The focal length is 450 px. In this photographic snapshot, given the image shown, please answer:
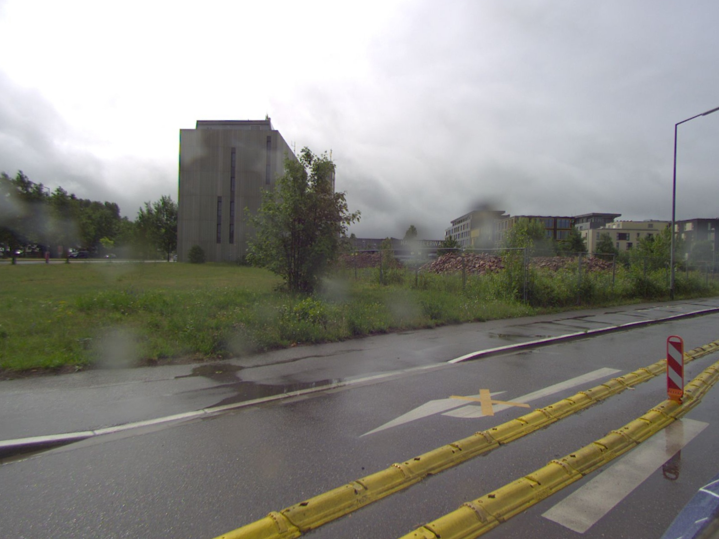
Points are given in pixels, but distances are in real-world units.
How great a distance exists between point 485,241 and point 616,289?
203 ft

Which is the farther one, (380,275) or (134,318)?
(380,275)

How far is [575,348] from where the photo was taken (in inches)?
343

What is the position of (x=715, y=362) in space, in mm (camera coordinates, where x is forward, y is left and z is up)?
(7557, -5783, -1454)

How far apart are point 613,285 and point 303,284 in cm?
1277

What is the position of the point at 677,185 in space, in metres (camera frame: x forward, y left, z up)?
(22.33, -15.33, 3.90)

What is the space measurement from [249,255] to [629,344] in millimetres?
11499

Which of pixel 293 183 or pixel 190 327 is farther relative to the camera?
pixel 293 183

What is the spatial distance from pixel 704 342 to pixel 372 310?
725 cm

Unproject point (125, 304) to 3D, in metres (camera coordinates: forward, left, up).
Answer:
(10.55, 5.50, -0.78)

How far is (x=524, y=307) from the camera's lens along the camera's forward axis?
13.5m

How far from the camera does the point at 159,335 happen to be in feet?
25.0

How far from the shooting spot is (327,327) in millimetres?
8856

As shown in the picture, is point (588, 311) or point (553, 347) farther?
point (588, 311)

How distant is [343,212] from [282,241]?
253cm

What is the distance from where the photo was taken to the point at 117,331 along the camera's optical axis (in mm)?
7496

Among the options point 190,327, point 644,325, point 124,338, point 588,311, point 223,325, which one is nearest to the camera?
point 124,338

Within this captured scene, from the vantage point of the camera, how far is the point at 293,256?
667 inches

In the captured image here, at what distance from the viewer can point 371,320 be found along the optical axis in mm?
9785

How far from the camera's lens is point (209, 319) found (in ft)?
29.5

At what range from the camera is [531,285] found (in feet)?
47.9

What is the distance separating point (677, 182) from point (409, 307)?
1779 cm

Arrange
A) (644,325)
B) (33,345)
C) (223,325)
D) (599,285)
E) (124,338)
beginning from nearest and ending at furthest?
1. (33,345)
2. (124,338)
3. (223,325)
4. (644,325)
5. (599,285)
